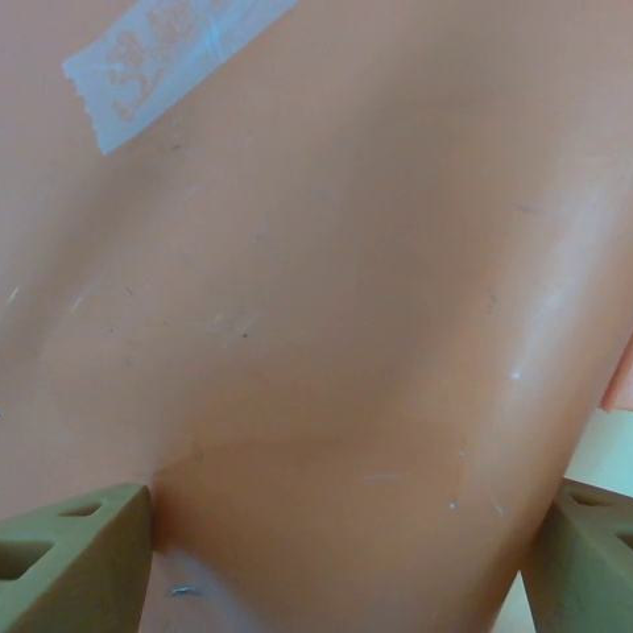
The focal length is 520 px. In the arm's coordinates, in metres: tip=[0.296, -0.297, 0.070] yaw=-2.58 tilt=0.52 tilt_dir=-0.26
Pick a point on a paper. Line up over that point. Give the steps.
Paper: at (346, 264)
Where the gripper would land: (331, 500)
Gap right in the image ≈ 0.006 m
Gap up in the image ≈ 0.042 m
Image right, in the arm's axes = (cos(yaw), sin(yaw)) = (cos(-2.58), sin(-2.58)) = (-0.846, -0.533)
Image up, in the arm's axes = (-sin(yaw), cos(yaw)) = (0.533, -0.846)
Move = gap right × image right + gap up × image up = 0.006 × (-0.846, -0.533) + 0.042 × (0.533, -0.846) = (0.017, -0.039) m
Goal = tip + move = (0.296, -0.297) + (0.017, -0.039) = (0.313, -0.336) m
Distance to move = √(0.017² + (-0.039)²) = 0.043 m
Lined up to begin with (within 0.02 m)? 0.043 ≥ 0.02, so no
